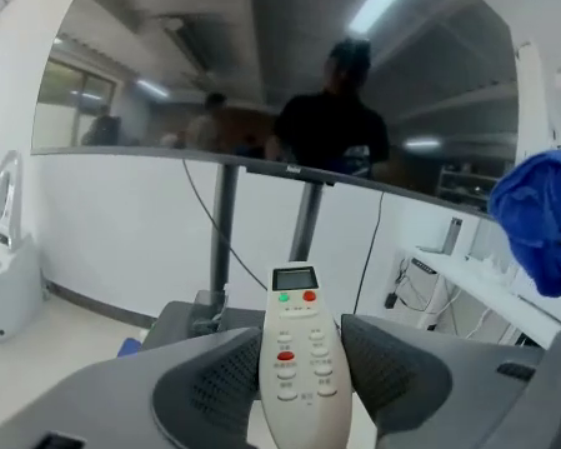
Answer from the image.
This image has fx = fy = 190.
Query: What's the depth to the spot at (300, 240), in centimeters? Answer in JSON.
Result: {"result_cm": 45.2}
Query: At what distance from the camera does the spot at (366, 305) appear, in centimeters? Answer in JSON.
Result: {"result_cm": 98.9}
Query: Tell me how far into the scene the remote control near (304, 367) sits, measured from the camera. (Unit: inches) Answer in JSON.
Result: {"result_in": 2.8}
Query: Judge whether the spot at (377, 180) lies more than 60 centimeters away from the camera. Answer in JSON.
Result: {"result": false}
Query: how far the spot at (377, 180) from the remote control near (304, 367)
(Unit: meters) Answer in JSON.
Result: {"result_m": 0.293}
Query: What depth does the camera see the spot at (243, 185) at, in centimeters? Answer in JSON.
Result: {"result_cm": 79.4}
